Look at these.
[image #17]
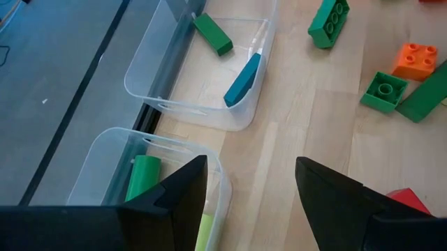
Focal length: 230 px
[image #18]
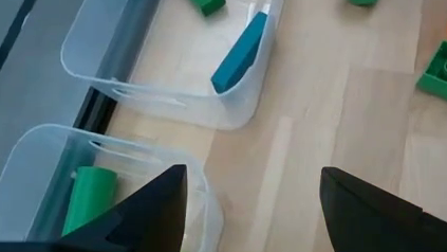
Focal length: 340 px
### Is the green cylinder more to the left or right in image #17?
left

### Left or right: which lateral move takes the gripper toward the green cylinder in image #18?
left

